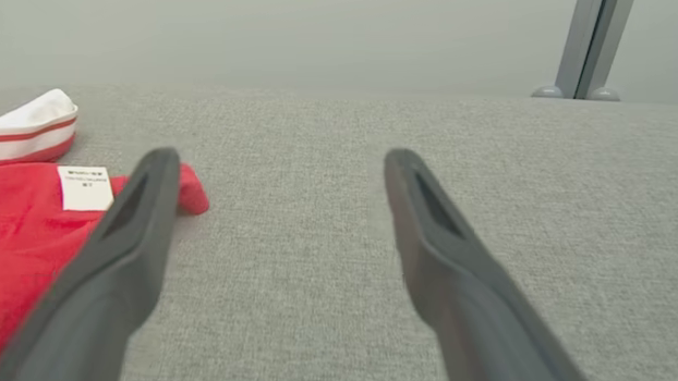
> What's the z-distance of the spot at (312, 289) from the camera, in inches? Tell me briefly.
Relative to the camera, the spot at (312, 289) sits at a depth of 9.4 in.
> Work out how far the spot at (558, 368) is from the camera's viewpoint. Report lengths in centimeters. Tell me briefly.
In camera coordinates, the spot at (558, 368) has a depth of 6.8 cm.
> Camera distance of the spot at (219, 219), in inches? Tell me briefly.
The depth of the spot at (219, 219) is 10.8 in.
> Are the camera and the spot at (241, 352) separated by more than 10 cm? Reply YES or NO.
YES.
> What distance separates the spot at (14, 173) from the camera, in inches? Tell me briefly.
The distance from the camera to the spot at (14, 173) is 10.3 in.
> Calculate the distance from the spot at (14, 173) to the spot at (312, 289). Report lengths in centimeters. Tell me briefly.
distance from the spot at (14, 173) to the spot at (312, 289) is roughly 16.5 cm
